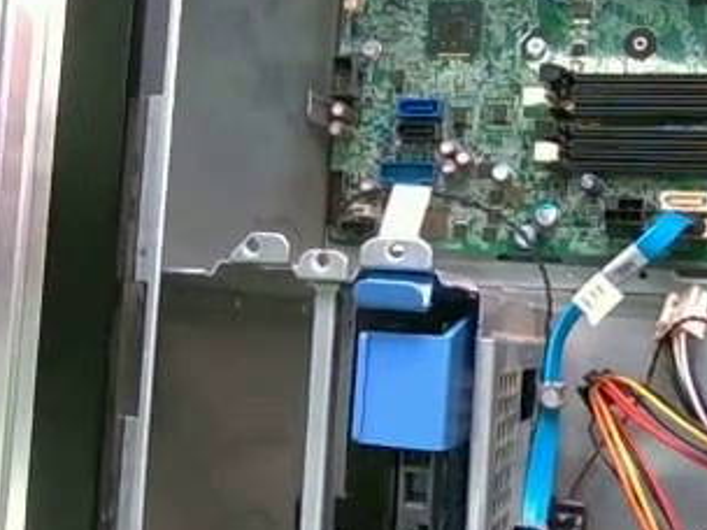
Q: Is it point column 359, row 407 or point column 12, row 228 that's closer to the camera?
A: point column 359, row 407
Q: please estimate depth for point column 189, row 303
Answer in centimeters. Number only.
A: 27.9
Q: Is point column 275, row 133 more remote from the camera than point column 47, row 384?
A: yes
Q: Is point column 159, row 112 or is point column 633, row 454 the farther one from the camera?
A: point column 633, row 454
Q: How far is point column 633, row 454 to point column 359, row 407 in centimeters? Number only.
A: 10.8
